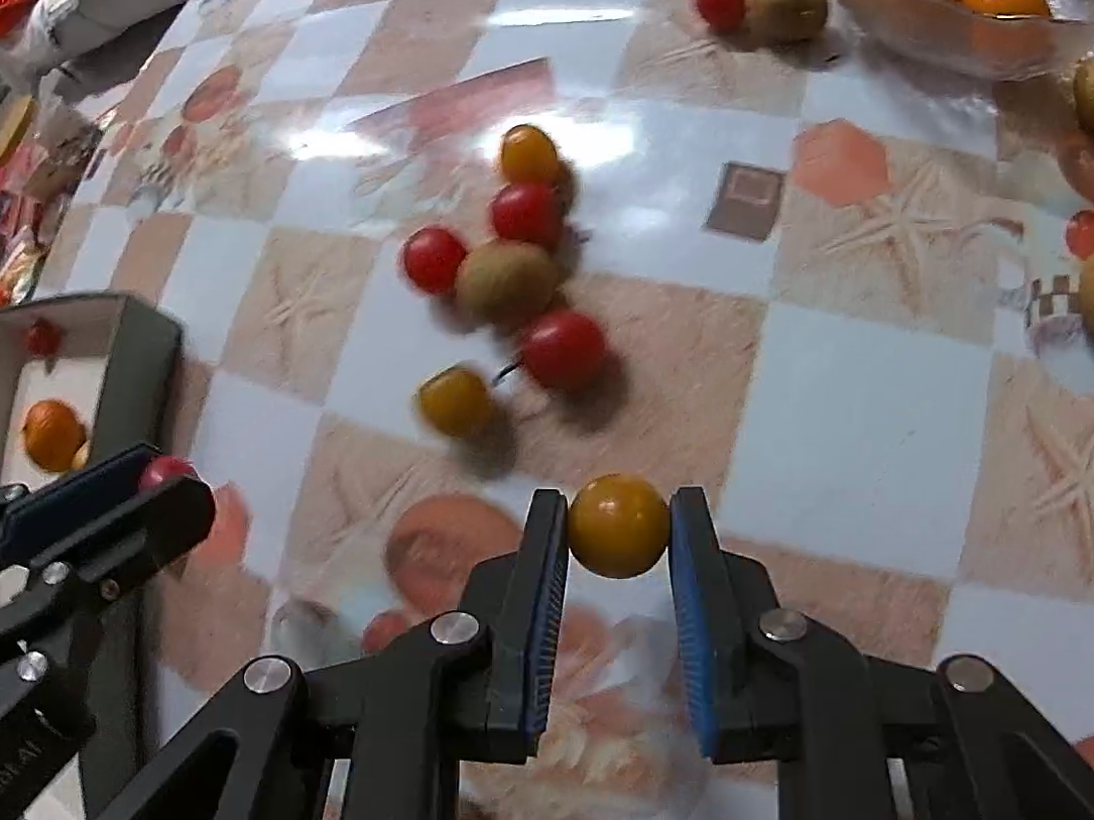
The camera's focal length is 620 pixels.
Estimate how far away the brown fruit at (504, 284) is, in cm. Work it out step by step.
Physical size ~ 2.8 cm
Edges: (460, 267), (554, 303)
Size in pixels = sqrt((554 - 460)**2 + (303 - 267)**2) = 101 px
Distance = focal length * physical size / size in pixels = 620 * 2.8 / 101 = 17.2 cm
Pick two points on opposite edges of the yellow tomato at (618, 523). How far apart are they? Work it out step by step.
Physical size ~ 2.1 cm
Edges: (618, 473), (618, 579)
Size in pixels = 579 - 473 = 106 px
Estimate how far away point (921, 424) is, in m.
0.147
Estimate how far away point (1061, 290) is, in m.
0.145
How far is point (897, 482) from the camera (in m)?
0.144
